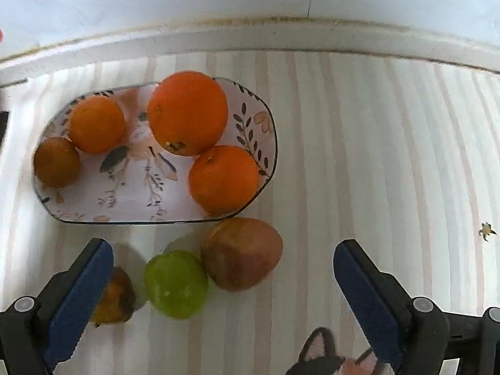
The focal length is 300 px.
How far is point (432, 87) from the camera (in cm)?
32.7
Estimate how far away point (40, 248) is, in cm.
29.6
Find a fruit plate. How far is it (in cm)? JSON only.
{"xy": [137, 183], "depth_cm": 30.8}
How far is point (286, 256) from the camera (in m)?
0.273
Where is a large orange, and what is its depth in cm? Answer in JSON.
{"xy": [188, 105], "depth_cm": 25.4}
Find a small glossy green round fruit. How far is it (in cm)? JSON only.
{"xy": [174, 277], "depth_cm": 23.0}
